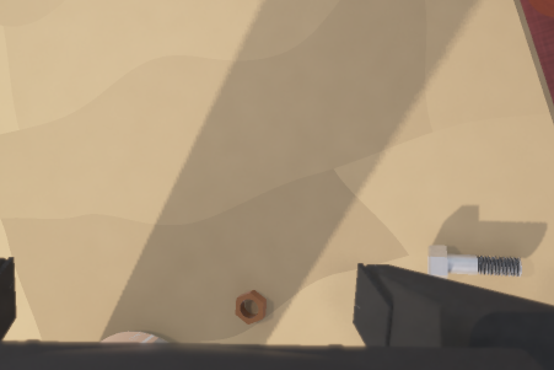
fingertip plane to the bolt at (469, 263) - 51 mm.
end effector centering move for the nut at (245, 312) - Right by 19 mm / down by 45 mm.
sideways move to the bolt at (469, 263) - Right by 83 mm.
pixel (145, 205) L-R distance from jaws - Left by 16 mm.
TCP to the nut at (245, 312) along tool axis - 76 mm.
